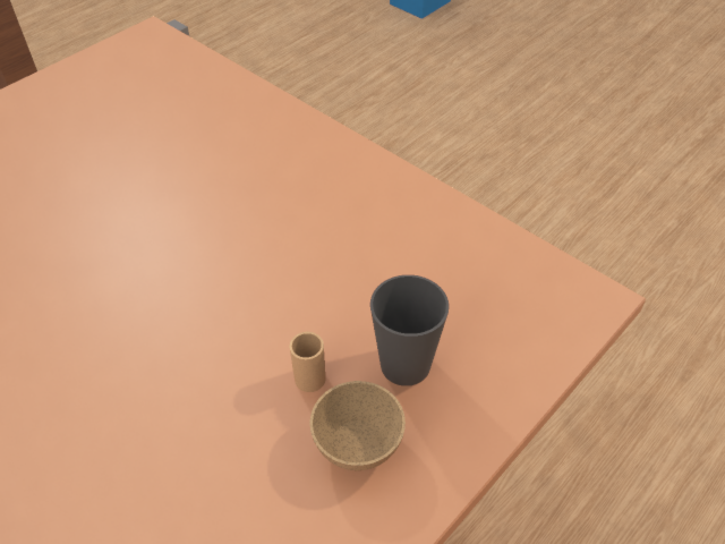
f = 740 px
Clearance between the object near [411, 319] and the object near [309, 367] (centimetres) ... 5.7
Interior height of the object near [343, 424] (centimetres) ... 4.5
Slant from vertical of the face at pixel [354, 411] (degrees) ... 35
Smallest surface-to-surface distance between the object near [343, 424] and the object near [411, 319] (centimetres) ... 3.2
